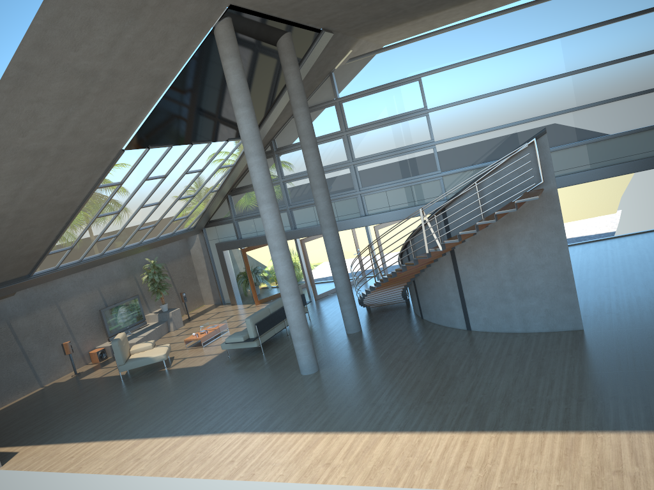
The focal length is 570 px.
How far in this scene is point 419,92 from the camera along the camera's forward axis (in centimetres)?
1545

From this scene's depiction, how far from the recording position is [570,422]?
716 cm

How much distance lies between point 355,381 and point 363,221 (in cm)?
712

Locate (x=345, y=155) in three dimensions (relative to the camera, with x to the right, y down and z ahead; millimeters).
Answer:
(536, -2644, 16689)

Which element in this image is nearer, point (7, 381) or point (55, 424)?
point (55, 424)

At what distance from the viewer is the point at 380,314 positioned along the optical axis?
1426cm

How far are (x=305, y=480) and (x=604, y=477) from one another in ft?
11.6

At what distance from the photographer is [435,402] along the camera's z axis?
8.62m

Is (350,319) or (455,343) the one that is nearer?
(455,343)

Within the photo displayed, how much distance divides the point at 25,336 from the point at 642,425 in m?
14.3

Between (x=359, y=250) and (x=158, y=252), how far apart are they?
7012mm

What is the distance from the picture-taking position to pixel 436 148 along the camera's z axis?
615 inches

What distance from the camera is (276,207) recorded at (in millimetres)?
10854

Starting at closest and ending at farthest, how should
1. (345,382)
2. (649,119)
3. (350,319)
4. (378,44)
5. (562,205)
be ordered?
(345,382)
(350,319)
(649,119)
(378,44)
(562,205)

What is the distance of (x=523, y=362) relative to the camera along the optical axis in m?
9.31

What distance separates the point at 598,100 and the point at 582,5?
2.35 m

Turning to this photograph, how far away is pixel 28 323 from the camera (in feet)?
49.6

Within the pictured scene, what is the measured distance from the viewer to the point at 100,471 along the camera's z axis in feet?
29.7

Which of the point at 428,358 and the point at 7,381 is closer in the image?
the point at 428,358

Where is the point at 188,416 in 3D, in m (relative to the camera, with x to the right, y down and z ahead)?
(-2.57, 3.19, 10.49)

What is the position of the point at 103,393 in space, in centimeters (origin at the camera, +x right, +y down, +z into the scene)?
(-523, 348, 1323)

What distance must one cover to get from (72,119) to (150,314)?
10047 mm

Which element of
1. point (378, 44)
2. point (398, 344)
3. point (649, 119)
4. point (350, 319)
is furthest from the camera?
point (378, 44)
